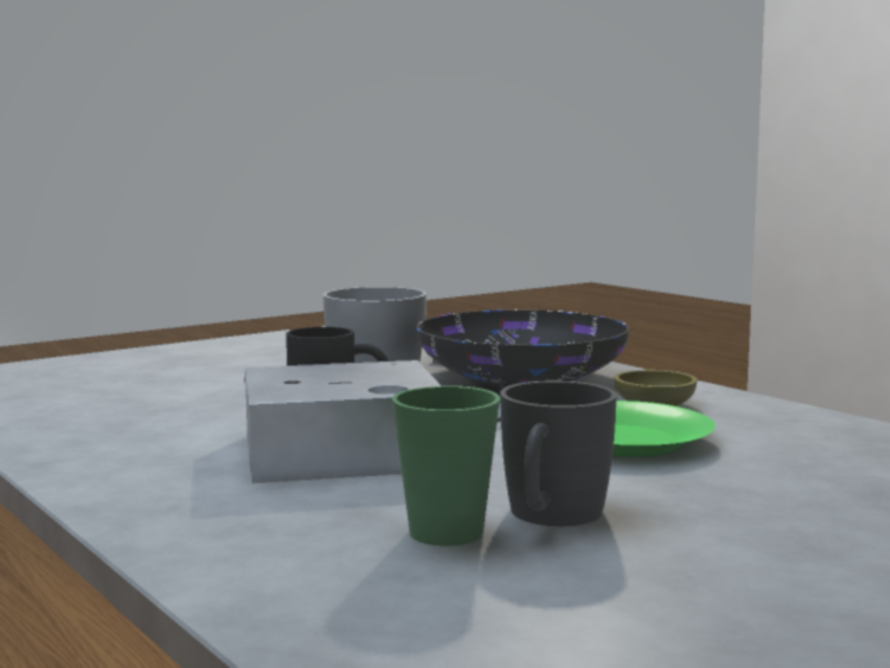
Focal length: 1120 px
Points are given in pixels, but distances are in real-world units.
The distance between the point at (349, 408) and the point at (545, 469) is 19.2 centimeters.
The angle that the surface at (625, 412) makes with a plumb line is 64 degrees.
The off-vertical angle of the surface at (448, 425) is 7 degrees.
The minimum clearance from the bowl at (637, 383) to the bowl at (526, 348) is 2.6 centimeters.
